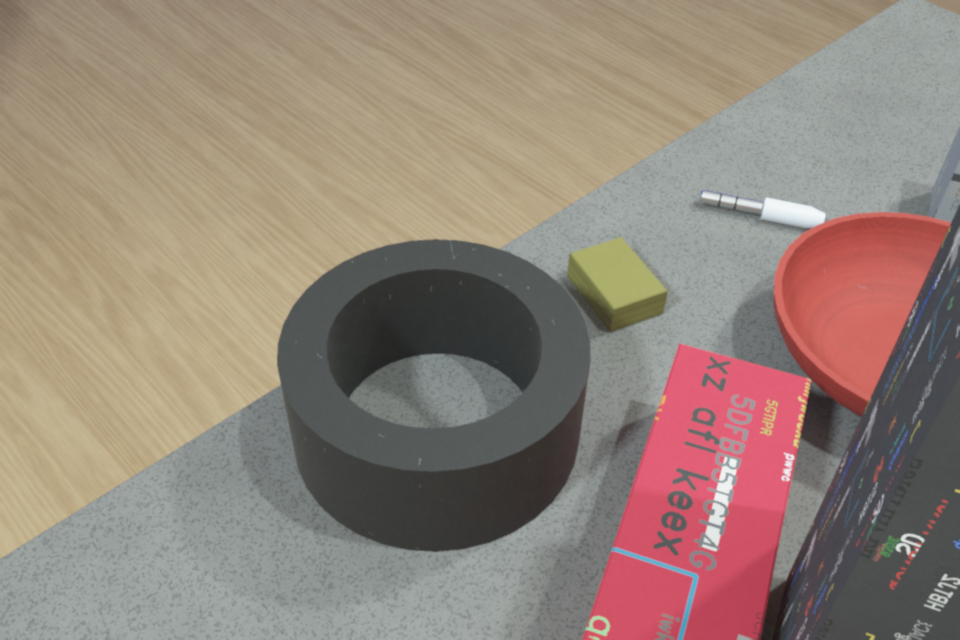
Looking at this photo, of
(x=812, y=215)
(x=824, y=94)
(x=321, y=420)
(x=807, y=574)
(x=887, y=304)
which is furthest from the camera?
(x=824, y=94)

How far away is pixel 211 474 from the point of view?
1.217 ft

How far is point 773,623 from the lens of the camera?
1.092 ft

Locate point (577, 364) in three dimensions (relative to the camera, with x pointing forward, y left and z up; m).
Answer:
(0.347, -0.034, -0.015)

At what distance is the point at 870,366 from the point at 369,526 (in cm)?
21.3

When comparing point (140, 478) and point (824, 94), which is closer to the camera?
point (140, 478)

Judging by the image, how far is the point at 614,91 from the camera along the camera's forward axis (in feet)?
7.07

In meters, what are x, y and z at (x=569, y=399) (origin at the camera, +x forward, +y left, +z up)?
(0.336, -0.030, -0.027)

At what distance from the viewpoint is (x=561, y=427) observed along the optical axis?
1.092ft

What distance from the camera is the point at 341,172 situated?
76.67 inches

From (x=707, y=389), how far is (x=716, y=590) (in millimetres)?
79

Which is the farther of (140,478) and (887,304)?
(887,304)

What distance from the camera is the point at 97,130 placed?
6.665 feet

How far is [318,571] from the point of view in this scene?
344 mm

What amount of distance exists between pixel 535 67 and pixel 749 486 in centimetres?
199.1

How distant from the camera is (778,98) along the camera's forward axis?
548mm

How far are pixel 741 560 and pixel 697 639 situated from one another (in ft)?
0.10
